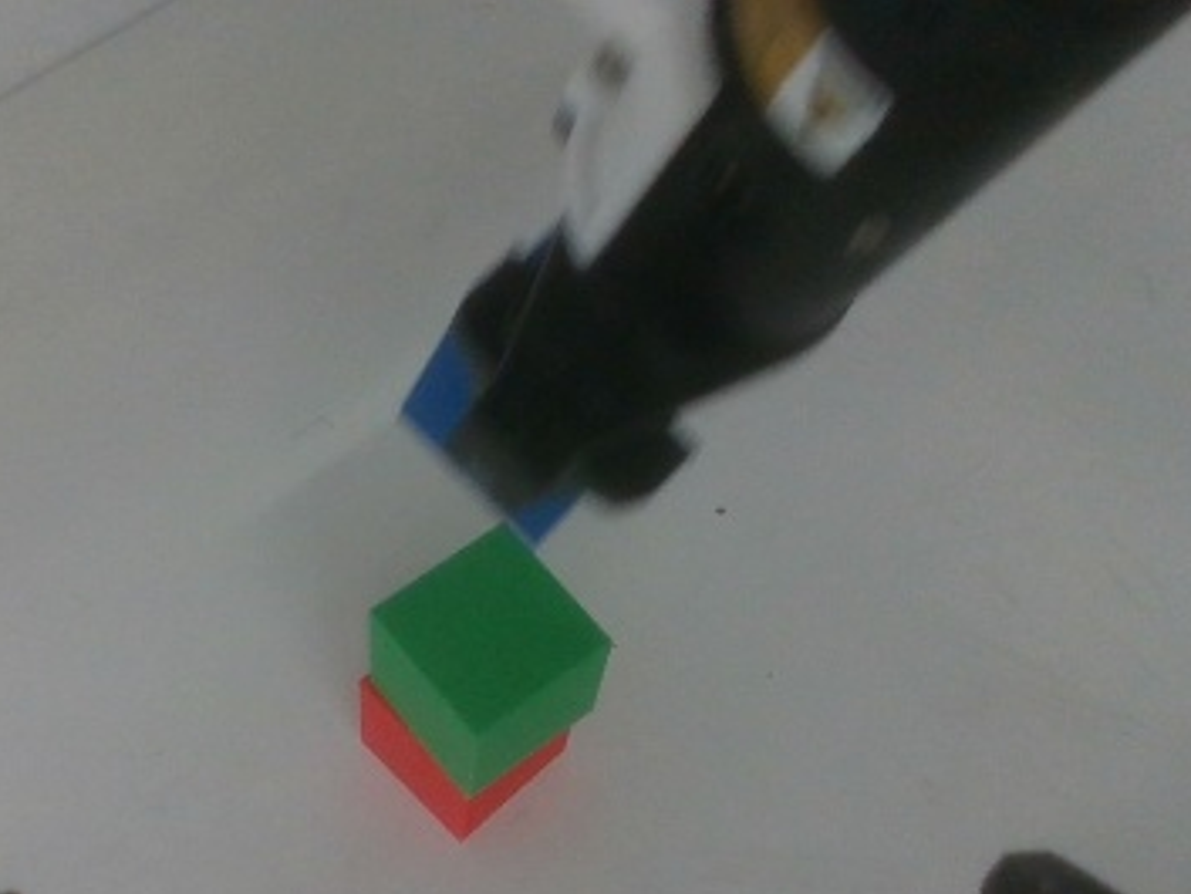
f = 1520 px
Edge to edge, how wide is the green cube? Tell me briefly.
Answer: Roughly 2.4 inches.
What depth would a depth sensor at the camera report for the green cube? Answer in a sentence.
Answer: I'd estimate 16.3 inches.
